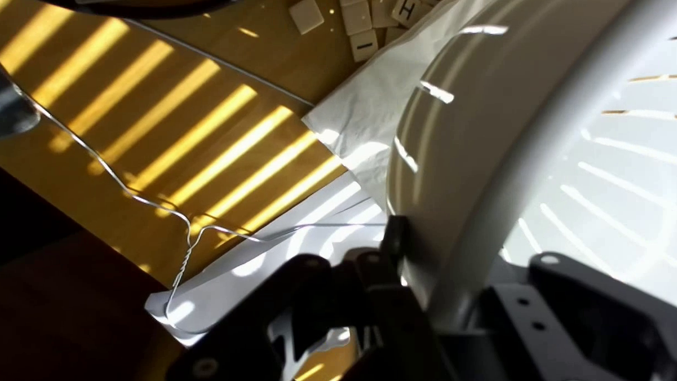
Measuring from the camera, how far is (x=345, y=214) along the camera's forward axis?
13.66 inches

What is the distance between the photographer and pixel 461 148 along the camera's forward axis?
111 mm

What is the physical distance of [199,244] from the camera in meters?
0.347

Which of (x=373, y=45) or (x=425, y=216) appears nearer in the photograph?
(x=425, y=216)

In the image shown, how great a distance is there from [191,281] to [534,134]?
1.109ft

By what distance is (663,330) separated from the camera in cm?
9.4

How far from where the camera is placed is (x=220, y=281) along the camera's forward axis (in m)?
0.358

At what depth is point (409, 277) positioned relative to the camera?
0.131 meters

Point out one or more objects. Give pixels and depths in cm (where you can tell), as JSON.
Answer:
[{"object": "pale sheet", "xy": [230, 288], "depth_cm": 36.2}, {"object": "tiles", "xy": [363, 46], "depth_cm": 28.6}, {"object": "wire", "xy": [185, 260]}]

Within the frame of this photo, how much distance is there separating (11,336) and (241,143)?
155.1 cm

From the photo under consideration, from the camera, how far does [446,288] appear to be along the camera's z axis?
107mm

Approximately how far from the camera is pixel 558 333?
0.087m

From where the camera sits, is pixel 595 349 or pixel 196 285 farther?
pixel 196 285

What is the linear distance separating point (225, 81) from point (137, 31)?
6.2 centimetres

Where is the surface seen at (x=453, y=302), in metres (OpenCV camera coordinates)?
(0.030, 0.030, 0.107)

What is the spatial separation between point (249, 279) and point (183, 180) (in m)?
0.105

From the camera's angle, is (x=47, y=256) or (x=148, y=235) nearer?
(x=148, y=235)

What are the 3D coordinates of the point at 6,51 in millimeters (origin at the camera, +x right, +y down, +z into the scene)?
(-215, -90, 264)
